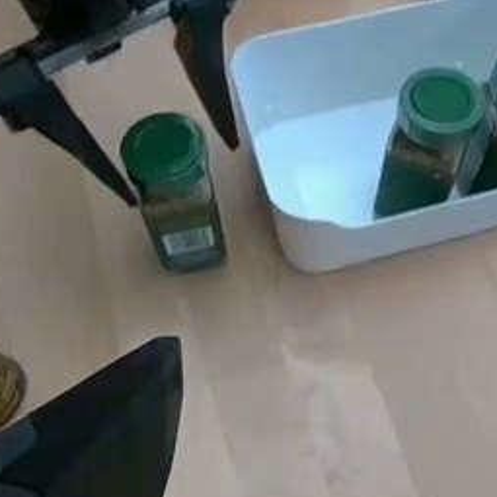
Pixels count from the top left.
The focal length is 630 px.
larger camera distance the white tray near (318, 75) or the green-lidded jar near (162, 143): white tray
